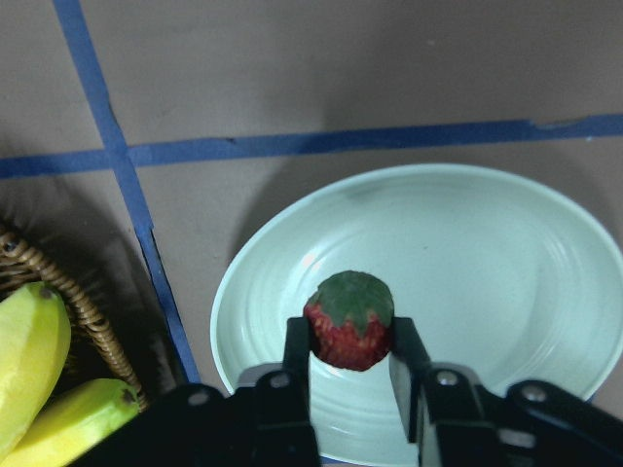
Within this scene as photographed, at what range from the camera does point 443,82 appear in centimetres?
17.7

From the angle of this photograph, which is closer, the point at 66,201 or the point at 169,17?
the point at 169,17

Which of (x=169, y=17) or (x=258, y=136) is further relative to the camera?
(x=258, y=136)

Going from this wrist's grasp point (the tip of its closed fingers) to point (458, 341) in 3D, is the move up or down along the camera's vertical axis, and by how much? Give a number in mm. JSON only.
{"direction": "down", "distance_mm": 20}

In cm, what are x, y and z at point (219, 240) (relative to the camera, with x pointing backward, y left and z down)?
(-21.9, 4.8, 0.4)

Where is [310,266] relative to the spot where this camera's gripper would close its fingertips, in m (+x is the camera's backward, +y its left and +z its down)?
(-0.054, 0.016, -0.023)

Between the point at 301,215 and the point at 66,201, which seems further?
the point at 66,201

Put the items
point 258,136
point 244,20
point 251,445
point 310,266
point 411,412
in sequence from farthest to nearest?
point 310,266 > point 258,136 > point 244,20 > point 411,412 > point 251,445

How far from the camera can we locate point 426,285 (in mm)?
223

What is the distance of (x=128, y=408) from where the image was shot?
0.672 ft

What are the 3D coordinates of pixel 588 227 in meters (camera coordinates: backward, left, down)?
(-0.185, -0.109, -0.002)

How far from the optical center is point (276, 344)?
0.787ft

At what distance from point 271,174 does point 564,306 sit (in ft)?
0.51

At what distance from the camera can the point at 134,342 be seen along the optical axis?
0.847 feet

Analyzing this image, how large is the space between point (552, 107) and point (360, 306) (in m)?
0.12

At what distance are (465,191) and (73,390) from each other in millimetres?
203

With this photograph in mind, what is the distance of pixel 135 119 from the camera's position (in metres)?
0.19

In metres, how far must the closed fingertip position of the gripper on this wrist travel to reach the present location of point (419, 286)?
0.08

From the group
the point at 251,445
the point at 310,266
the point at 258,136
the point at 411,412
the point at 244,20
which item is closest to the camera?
the point at 251,445

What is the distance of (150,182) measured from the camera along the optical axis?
0.669 feet

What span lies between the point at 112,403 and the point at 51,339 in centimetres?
4.2

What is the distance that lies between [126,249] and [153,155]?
0.06 metres

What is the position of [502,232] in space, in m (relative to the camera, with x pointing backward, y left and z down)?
(-0.203, -0.082, 0.000)

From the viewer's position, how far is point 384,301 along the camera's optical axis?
14.9cm

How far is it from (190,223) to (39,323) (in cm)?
7.3

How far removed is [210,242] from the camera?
0.22 metres

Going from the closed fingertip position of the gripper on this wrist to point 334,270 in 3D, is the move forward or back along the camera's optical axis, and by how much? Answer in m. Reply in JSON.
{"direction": "forward", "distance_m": 0.058}
